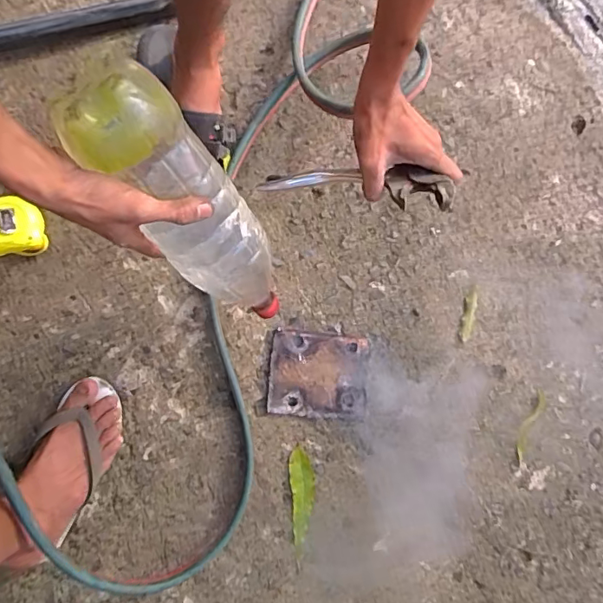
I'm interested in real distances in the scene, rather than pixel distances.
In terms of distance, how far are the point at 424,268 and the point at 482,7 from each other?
0.445 meters

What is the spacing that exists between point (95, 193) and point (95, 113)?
0.059 metres

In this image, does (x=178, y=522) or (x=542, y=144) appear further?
(x=542, y=144)

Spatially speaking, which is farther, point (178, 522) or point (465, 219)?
point (465, 219)

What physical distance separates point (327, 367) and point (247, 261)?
0.945 feet

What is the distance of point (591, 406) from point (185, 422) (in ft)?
2.096

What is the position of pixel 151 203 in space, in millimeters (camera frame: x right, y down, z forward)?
(-123, -81, 403)

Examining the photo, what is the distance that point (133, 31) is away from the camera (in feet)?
2.465

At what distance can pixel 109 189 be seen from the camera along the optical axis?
391 mm

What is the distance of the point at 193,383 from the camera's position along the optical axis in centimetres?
70.5

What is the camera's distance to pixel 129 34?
74.8 centimetres

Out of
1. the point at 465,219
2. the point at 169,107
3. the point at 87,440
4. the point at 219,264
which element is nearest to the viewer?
the point at 169,107

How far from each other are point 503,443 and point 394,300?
28.3 centimetres

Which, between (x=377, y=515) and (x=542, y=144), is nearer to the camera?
(x=377, y=515)

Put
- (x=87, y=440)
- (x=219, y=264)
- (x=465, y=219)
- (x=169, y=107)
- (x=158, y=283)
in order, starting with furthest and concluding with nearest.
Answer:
(x=465, y=219) > (x=158, y=283) > (x=87, y=440) > (x=219, y=264) > (x=169, y=107)

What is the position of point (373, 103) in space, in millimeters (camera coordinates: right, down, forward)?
(69, -188, 468)

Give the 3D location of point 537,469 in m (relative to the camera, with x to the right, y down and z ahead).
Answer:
(0.371, 0.263, 0.773)

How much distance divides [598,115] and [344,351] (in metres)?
0.587

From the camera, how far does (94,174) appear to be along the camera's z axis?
1.275ft

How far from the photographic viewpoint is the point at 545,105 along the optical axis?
32.01 inches

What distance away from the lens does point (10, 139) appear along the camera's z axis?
349 mm

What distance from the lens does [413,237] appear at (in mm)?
770

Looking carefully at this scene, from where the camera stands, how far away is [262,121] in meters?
0.748
